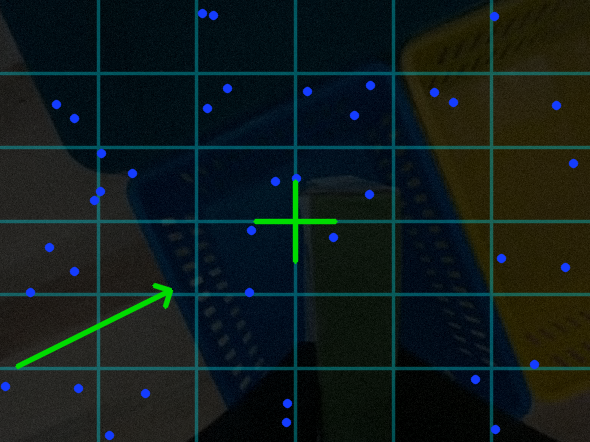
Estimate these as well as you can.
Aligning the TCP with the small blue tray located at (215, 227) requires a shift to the left.
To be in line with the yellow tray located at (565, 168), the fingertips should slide 117 millimeters to the right.
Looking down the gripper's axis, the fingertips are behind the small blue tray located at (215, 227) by 147 millimeters.
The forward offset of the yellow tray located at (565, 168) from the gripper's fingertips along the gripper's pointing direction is 152 millimeters.
